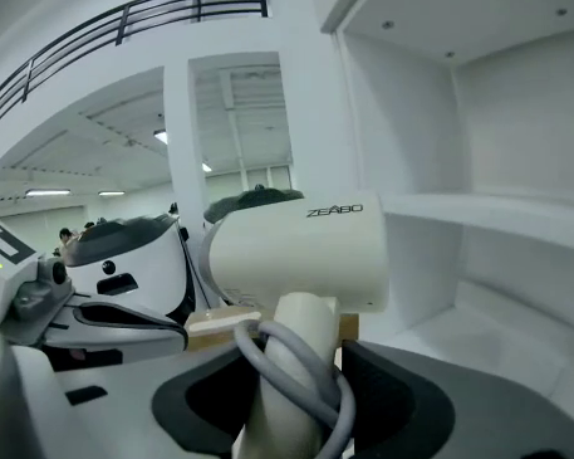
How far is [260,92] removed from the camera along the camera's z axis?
2.38m

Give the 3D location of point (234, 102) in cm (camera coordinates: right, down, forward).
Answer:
(-78.5, -184.3, 251.4)

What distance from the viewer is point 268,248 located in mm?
93

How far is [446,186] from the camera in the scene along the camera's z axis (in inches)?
9.92

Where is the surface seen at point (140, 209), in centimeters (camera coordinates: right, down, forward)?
(-493.9, -76.9, 566.3)

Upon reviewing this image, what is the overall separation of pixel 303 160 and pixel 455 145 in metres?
1.10

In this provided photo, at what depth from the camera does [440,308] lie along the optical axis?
29.1cm

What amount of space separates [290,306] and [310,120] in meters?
1.13

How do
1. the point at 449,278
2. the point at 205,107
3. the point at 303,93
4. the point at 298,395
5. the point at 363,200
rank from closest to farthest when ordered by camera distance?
the point at 298,395, the point at 363,200, the point at 449,278, the point at 303,93, the point at 205,107

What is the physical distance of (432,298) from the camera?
0.920ft

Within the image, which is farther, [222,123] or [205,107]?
[222,123]

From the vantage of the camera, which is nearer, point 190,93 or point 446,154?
point 446,154

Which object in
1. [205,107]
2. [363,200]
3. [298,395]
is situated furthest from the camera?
[205,107]

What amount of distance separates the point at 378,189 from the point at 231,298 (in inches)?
8.28

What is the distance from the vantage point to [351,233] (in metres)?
0.08

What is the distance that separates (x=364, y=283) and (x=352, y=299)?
0.44 inches

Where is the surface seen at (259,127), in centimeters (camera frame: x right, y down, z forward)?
(-55.0, -195.6, 348.8)

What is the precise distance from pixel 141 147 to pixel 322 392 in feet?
15.01

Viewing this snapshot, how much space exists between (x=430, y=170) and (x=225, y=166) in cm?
512.8

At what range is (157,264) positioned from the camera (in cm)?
71.0

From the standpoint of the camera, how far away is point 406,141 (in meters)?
0.22

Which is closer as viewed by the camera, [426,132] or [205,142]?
[426,132]

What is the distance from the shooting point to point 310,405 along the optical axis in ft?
0.18
